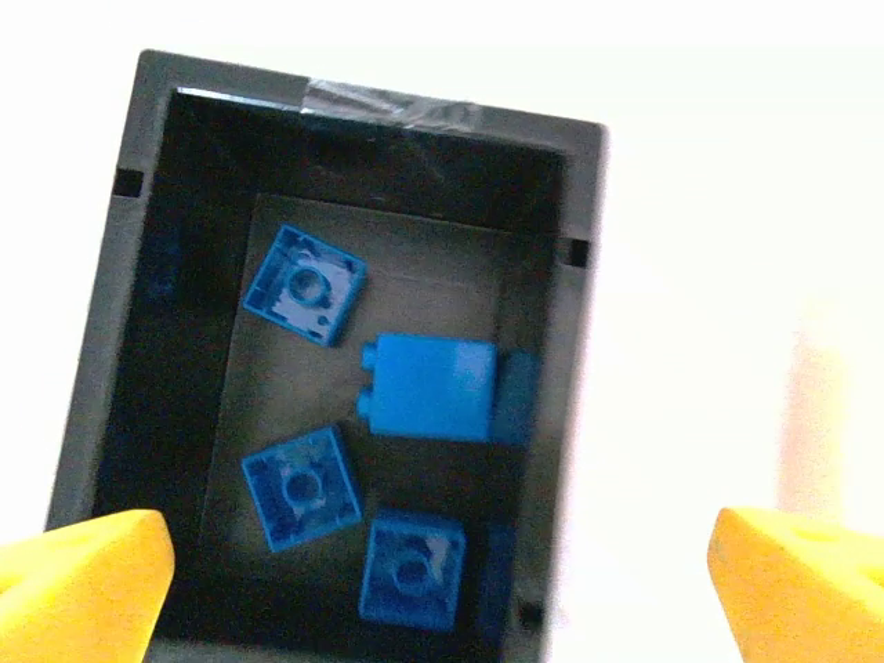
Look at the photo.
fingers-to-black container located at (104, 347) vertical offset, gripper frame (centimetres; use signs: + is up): +1.3
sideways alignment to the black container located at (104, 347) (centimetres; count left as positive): +7.9
